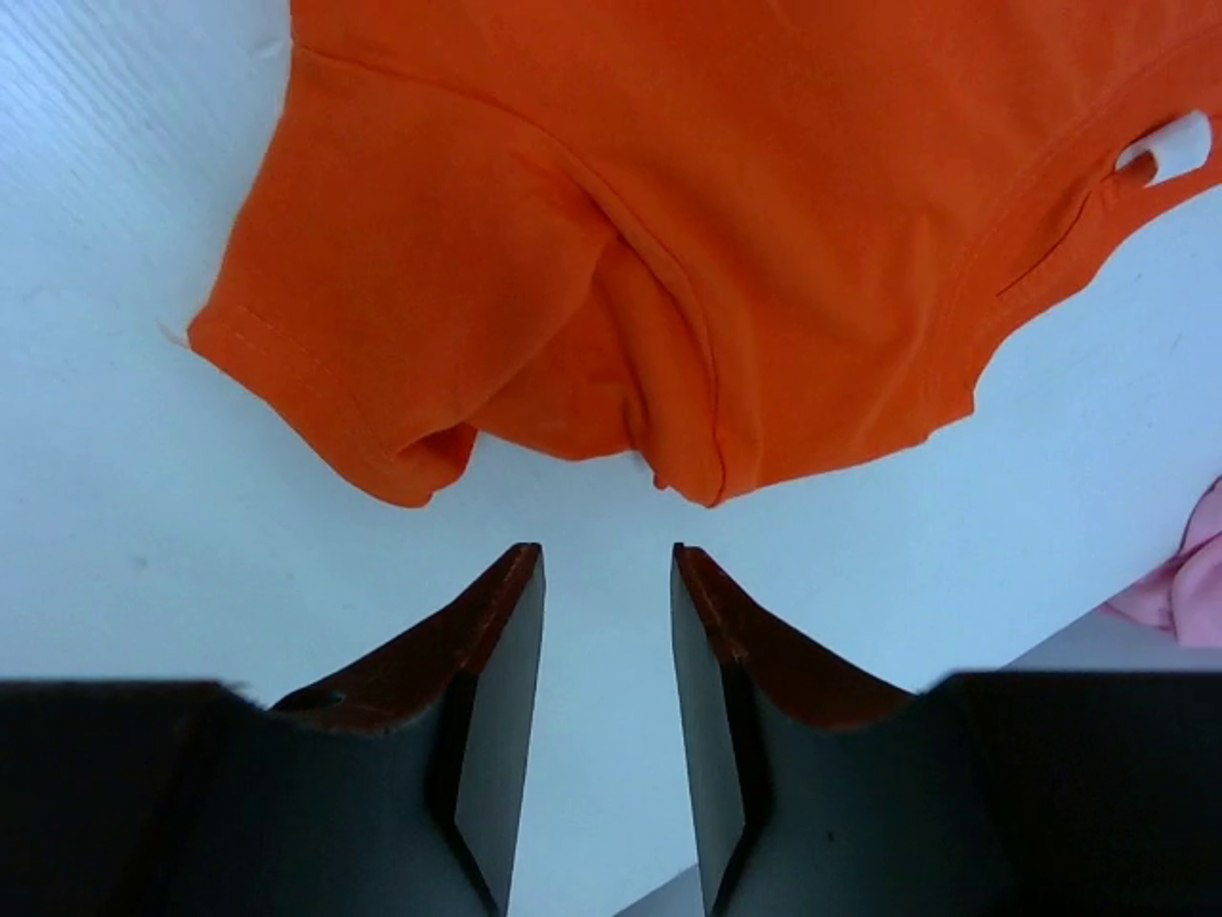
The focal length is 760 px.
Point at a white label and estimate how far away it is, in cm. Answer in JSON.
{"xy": [1165, 144], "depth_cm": 25.7}
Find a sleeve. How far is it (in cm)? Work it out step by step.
Location: (365, 325)
Opposite edges: (331, 464), (470, 98)
Size in pixels = √((470 − 331)² + (464 − 98)²) = 392 px
True size ≈ 10.0 cm
Depth = focal length × true size / size in pixels = 760 × 10.0 / 392 = 19.4 cm
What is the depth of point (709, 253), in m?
0.219
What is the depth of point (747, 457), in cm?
26.0
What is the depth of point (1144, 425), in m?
0.352
